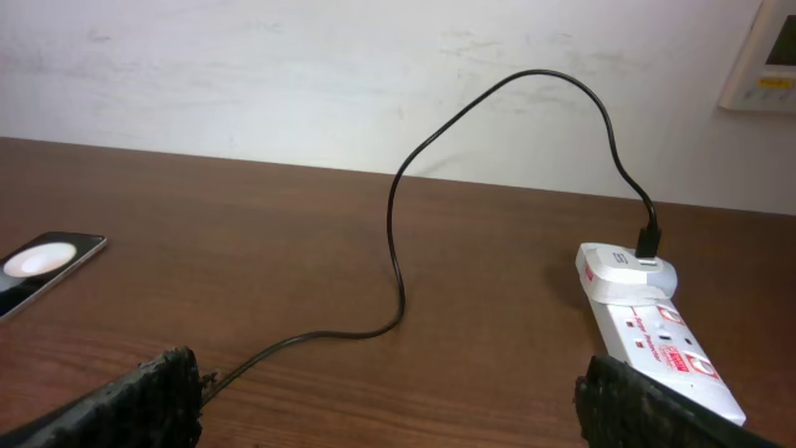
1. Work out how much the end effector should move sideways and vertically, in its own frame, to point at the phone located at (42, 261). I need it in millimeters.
343 millimeters left, then 125 millimeters down.
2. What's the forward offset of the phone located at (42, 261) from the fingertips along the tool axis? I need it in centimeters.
26.2 centimeters.
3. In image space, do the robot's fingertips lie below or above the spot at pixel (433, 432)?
Above.
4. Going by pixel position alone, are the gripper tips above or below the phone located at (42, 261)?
Below.
